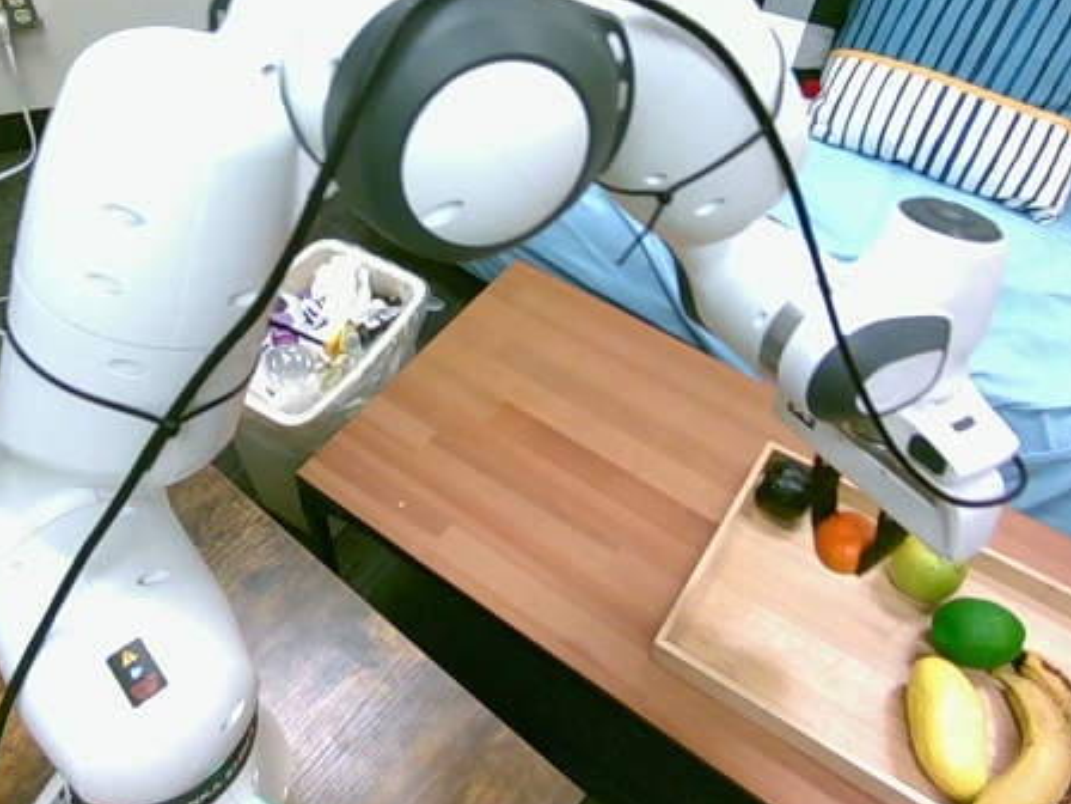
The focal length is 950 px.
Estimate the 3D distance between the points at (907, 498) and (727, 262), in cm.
24.0
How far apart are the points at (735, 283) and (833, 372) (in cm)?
9.5
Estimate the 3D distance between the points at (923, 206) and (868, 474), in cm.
23.7
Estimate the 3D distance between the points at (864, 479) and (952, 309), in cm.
19.1
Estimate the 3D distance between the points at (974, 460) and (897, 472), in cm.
7.4
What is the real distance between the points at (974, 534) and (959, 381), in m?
0.113
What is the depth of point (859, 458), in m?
0.758
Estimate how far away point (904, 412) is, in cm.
67.8
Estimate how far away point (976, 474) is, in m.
0.661
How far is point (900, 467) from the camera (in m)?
0.723
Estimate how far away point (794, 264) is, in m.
0.641
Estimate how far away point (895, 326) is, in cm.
59.5
